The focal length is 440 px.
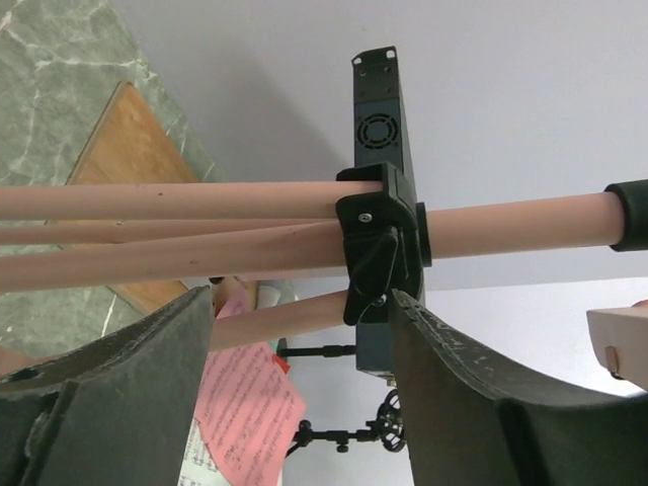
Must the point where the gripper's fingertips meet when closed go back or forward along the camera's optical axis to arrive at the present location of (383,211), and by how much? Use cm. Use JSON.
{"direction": "forward", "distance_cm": 2.8}

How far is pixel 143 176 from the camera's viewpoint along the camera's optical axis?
1.673 ft

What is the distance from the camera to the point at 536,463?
0.055 meters

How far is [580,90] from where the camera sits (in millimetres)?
573

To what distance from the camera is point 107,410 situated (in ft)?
0.244

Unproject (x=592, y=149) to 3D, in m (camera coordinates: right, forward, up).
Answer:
(0.400, 0.652, 0.139)

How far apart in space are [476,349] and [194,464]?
0.583m

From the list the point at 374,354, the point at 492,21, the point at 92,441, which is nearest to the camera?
the point at 92,441

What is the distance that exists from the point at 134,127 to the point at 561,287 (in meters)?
0.966

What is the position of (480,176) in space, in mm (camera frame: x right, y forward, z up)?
(252, 709, 107)

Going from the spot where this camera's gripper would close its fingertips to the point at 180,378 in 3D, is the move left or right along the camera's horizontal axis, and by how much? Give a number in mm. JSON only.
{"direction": "left", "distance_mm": 29}

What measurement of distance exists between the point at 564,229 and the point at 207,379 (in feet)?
1.723

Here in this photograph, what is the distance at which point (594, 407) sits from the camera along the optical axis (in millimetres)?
43

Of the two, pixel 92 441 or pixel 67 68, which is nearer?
pixel 92 441

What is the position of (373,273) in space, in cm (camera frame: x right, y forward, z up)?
(2.0, 17.7, -1.2)

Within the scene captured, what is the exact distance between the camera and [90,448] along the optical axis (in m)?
0.068

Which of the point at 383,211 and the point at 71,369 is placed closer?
the point at 71,369

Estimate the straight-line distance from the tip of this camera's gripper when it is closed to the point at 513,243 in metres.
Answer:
0.113

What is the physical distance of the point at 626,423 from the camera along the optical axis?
4.0 cm

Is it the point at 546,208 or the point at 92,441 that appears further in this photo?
the point at 546,208

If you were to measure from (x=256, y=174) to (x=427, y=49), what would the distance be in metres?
0.346

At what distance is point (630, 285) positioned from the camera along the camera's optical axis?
0.993 m

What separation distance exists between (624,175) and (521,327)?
426 millimetres

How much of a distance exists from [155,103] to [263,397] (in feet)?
1.585

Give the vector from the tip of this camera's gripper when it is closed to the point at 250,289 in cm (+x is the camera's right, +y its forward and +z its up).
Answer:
(-12.5, 64.6, -6.5)

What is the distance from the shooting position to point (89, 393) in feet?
0.224

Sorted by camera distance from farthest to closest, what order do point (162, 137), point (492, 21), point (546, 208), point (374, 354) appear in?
point (162, 137) > point (492, 21) > point (374, 354) > point (546, 208)
